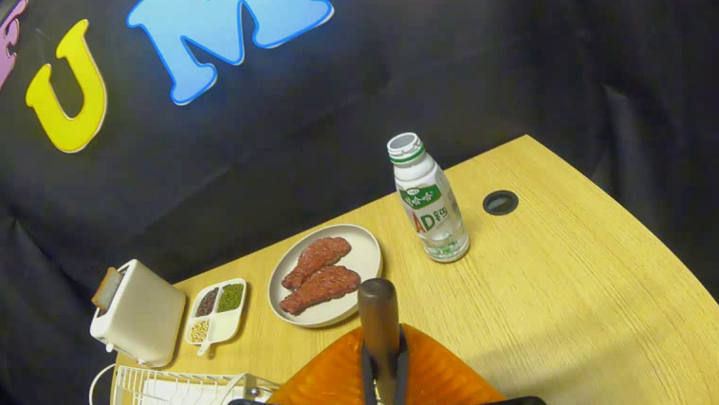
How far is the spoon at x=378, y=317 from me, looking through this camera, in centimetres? 10.3 centimetres
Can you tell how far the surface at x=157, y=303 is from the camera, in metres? 0.505 metres
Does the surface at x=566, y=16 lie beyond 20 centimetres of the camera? Yes
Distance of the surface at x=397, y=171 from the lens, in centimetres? 34.5 centimetres
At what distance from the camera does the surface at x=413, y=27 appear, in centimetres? 46.3 centimetres
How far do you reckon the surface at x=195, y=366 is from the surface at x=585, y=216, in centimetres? 69.5 centimetres
